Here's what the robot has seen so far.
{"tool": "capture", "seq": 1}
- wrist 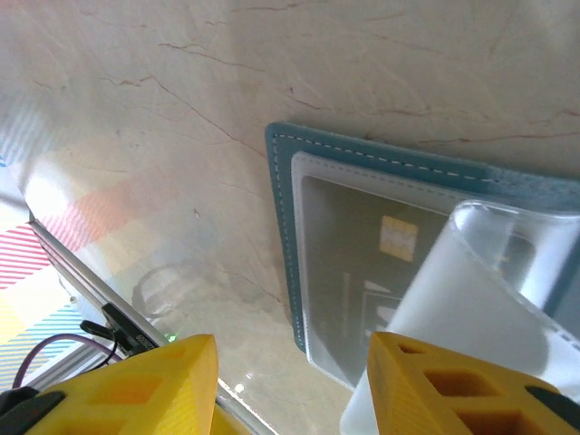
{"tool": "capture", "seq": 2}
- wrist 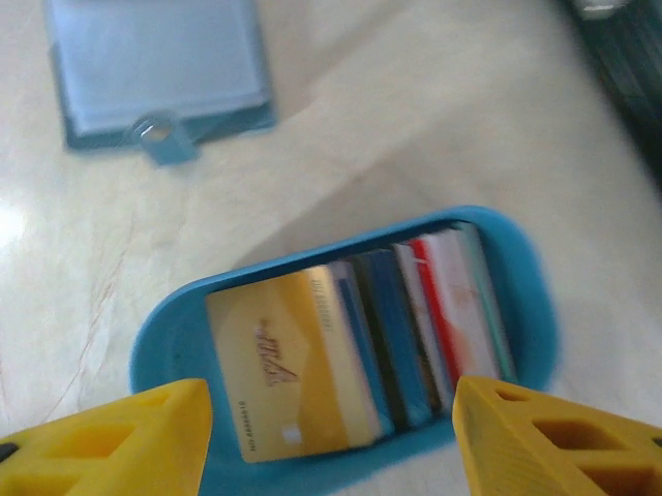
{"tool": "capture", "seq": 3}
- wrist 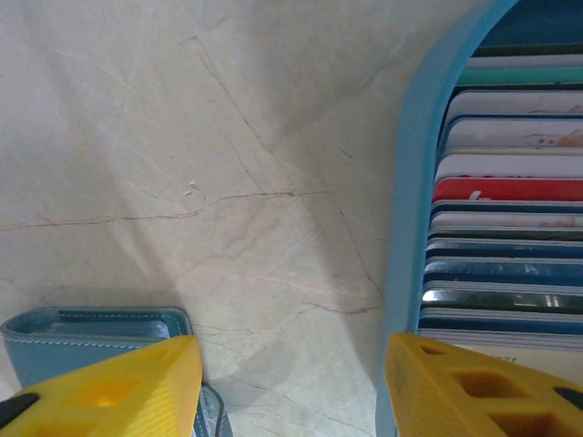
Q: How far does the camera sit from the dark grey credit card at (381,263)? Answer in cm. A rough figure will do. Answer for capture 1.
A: About 9 cm.
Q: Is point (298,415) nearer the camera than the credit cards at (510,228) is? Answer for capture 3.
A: No.
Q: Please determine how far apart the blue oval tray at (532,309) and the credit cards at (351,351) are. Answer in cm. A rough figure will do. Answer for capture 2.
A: About 9 cm.
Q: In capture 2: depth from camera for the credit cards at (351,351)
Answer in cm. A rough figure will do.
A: About 19 cm.
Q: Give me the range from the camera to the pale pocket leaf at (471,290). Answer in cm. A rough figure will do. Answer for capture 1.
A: About 7 cm.
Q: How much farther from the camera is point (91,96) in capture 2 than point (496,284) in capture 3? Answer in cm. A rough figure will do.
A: 10 cm.
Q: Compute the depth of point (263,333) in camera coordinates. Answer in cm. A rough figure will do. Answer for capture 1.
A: About 18 cm.
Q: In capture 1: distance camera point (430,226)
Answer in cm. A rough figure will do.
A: About 8 cm.
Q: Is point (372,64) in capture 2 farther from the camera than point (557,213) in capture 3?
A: Yes.
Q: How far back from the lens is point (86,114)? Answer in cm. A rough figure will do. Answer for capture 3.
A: About 12 cm.
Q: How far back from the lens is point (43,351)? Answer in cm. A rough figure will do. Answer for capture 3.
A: About 14 cm.
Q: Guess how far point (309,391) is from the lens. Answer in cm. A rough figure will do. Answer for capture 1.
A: About 18 cm.
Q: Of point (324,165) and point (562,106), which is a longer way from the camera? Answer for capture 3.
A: Point (324,165).
